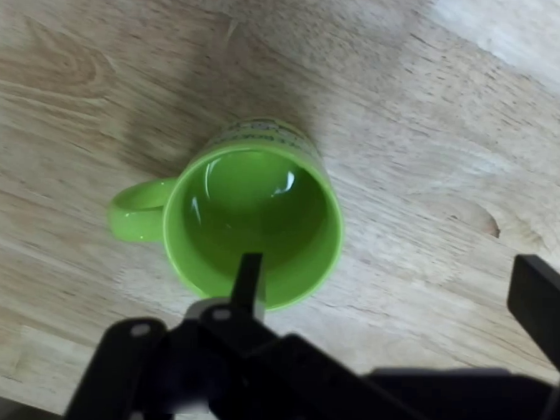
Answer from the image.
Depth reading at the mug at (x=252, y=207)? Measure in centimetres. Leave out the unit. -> 30.7
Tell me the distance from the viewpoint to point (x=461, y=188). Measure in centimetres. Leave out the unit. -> 30.7
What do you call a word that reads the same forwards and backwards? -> A palindrome
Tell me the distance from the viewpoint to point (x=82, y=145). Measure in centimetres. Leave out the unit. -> 29.8
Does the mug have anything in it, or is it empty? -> It looks empty.
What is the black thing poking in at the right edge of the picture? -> Part of the gripper, likely a finger
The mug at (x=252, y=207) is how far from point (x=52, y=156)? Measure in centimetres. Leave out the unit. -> 13.0
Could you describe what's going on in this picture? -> A shiny green mug stands on a pale surface with a wood-grain pattern, seen from above. Dark gripper parts reach in from the bottom and right edges, and one finger overlaps the mug's near rim.
